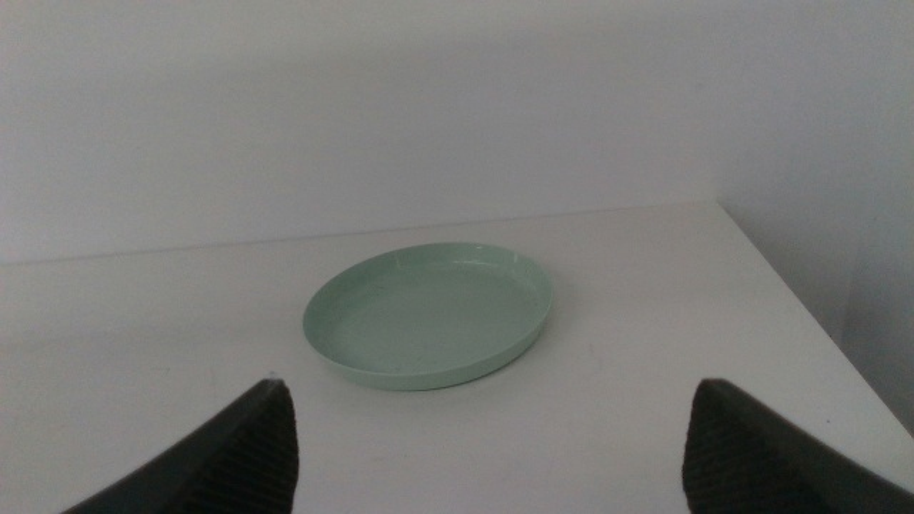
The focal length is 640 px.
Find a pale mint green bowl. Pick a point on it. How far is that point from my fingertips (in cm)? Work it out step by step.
Where the fingertips would meet: pixel (487, 434), depth: about 11.9 cm
Pale mint green bowl: pixel (426, 316), depth: about 48.6 cm
Forward = object depth - fingertip depth = 48.6 - 11.9 = 36.7 cm
Right of the fingertips: about -2.3 cm
Down from the fingertips: about 1.0 cm
Straight-line distance = sqrt(forward^2 + right^2 + down^2) = sqrt(36.7^2 + (-2.3)^2 + 1.0^2) = 36.8 cm
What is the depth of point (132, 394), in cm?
44.2
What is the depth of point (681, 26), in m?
0.550
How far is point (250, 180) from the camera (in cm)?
62.7
